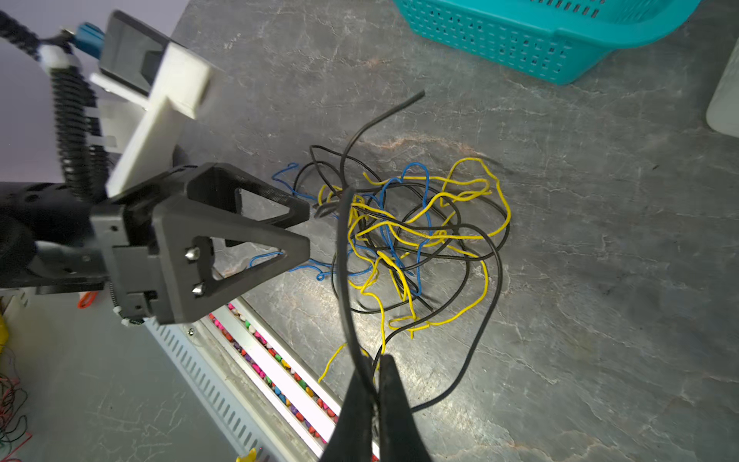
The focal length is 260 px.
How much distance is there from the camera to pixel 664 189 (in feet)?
0.750

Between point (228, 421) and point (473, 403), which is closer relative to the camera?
point (473, 403)

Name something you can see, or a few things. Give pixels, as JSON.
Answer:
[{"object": "black cable", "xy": [340, 247]}]

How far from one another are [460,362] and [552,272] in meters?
0.121

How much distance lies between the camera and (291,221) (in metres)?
0.232

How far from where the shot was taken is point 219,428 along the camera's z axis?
1.088 ft

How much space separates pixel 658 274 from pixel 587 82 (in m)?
0.179

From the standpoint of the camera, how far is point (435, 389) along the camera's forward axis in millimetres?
262

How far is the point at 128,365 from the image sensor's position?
0.394 m

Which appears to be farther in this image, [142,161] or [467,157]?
[467,157]

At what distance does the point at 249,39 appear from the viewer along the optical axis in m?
0.415

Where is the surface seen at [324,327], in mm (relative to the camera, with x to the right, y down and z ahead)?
(-59, 117, 308)

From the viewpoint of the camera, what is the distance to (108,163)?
15.2 centimetres

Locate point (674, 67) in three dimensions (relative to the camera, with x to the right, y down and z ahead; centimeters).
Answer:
(27.7, -13.3, 23.8)

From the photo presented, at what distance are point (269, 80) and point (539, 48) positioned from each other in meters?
0.348

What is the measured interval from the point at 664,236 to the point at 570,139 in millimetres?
110

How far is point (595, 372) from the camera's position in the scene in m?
0.226

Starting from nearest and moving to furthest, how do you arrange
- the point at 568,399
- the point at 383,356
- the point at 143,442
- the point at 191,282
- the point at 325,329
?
the point at 383,356 < the point at 191,282 < the point at 568,399 < the point at 325,329 < the point at 143,442
